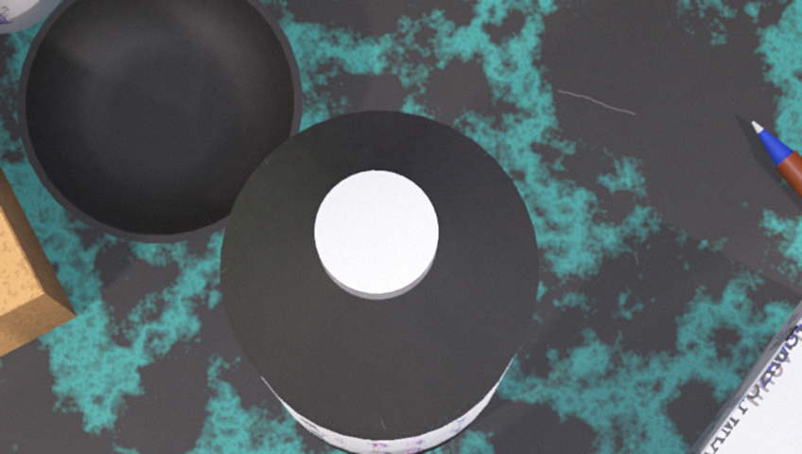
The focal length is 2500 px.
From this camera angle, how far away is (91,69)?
36.42 inches

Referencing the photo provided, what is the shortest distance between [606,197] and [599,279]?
31 millimetres

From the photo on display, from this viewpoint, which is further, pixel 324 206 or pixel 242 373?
pixel 242 373

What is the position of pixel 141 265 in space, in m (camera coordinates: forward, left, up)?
(0.922, 0.096, -0.014)

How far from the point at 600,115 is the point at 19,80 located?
213 millimetres

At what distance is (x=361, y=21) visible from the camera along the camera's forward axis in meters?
0.934

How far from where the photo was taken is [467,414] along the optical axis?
775 mm

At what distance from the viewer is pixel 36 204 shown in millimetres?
925

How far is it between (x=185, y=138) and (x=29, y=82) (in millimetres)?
61

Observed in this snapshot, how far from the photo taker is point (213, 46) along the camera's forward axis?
927 mm

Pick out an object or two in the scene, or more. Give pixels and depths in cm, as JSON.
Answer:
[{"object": "bottle", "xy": [380, 279], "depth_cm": 60.8}]

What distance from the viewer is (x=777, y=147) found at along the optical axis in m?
0.919

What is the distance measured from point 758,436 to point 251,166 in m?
0.209

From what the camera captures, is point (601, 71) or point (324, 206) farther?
point (601, 71)

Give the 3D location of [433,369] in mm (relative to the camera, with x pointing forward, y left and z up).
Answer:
(663, -9, -38)

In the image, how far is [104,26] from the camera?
3.028ft

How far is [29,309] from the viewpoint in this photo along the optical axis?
0.852 m
